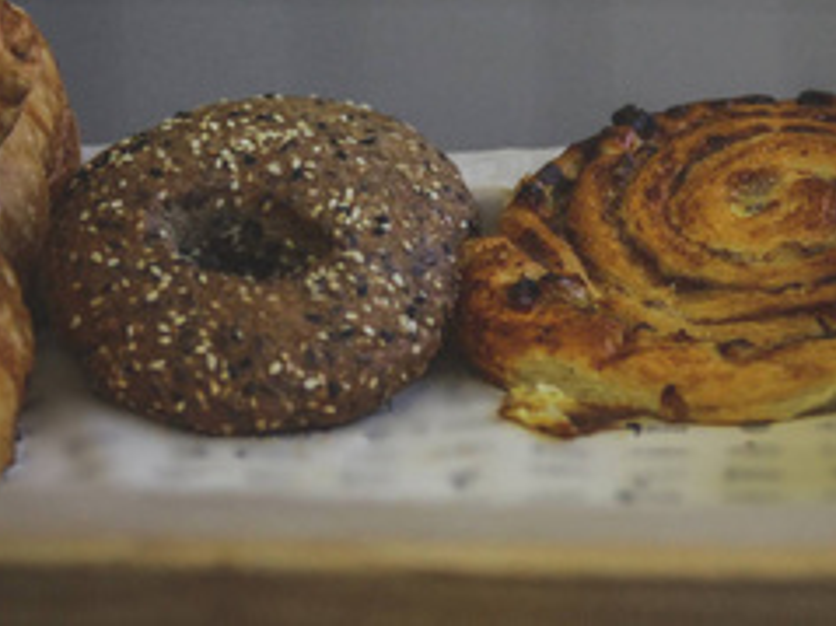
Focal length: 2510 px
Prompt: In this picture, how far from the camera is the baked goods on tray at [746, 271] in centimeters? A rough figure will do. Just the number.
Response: 68

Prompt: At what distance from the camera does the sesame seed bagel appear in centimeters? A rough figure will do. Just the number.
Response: 69

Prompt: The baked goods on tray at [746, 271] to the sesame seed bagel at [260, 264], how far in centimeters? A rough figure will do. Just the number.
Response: 13

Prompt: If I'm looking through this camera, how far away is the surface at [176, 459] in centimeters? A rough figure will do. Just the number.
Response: 63

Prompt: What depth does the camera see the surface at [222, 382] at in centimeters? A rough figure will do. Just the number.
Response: 63

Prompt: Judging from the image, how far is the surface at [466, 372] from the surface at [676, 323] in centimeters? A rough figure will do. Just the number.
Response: 6

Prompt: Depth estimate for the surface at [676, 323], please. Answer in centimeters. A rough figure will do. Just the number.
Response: 67

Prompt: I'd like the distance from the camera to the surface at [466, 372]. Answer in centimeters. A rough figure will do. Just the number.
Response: 68

